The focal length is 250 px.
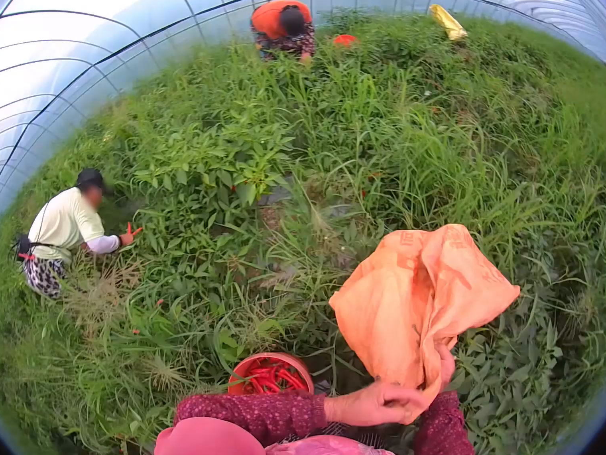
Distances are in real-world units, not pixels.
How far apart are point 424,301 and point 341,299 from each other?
0.20m

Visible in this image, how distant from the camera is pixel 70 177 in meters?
1.26

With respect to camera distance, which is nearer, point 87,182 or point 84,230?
point 84,230

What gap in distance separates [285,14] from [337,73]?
68.0 cm

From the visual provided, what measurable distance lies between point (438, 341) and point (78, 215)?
1414 millimetres

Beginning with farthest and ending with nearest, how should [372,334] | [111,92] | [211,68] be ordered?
[111,92], [211,68], [372,334]

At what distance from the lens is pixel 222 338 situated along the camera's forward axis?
2.638 ft

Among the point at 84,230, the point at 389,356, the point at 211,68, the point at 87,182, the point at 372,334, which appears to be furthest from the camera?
the point at 211,68

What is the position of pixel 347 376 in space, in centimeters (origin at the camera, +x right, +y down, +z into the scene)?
(21.2, 70.7, 99.2)

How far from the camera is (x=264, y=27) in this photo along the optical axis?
150.6cm

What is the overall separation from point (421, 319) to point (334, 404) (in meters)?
0.26

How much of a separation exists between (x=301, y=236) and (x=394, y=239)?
1.182 ft

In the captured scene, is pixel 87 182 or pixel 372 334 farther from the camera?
pixel 87 182

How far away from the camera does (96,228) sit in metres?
0.88

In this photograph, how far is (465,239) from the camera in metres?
0.59

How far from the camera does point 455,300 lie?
38.1 cm

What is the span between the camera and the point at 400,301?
431 millimetres

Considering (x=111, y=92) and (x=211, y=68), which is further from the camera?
(x=111, y=92)

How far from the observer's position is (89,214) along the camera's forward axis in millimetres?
859

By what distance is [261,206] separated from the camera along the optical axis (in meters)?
1.56

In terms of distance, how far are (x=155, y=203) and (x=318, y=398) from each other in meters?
1.40

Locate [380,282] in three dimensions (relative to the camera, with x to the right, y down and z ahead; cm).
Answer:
(15.5, 11.1, 46.5)

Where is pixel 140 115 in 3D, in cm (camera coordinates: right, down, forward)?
(-116.6, -78.2, 133.8)
